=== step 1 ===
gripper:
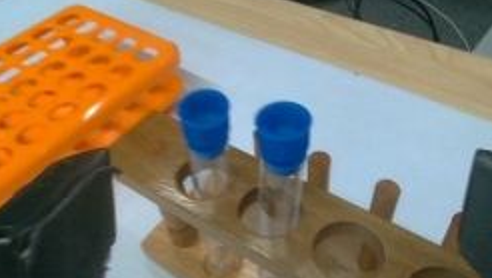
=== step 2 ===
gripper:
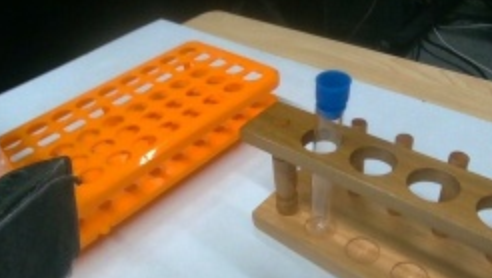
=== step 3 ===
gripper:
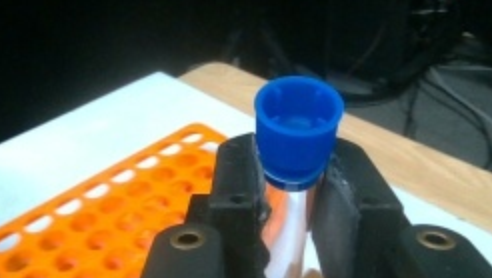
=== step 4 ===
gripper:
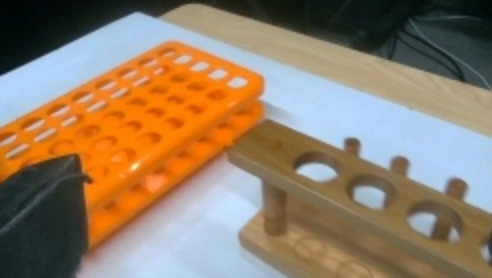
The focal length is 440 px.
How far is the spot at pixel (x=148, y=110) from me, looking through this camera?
335 mm
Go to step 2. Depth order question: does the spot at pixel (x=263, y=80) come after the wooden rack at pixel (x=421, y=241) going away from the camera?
yes
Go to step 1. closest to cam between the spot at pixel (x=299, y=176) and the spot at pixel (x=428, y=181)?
the spot at pixel (x=299, y=176)
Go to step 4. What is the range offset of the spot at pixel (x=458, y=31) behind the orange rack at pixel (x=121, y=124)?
1479 mm
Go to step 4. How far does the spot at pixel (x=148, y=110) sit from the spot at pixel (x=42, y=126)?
80 mm
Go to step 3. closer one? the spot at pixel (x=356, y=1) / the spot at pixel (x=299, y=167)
the spot at pixel (x=299, y=167)
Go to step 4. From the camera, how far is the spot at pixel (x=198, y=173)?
344 mm
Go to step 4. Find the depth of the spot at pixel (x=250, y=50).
531 mm
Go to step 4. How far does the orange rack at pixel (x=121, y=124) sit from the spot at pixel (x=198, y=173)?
70 mm
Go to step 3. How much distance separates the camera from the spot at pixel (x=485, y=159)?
1383 mm
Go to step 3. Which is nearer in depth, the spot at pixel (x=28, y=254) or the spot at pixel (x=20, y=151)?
the spot at pixel (x=28, y=254)
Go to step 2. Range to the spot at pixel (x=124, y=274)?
280 mm
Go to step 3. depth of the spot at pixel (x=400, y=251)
68 mm
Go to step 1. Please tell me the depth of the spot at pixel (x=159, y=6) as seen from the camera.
433 mm
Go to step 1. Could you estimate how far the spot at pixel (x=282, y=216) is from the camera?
147 mm
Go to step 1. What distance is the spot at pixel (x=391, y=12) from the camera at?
1562 mm
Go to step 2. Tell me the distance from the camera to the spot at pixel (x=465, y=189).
189 mm
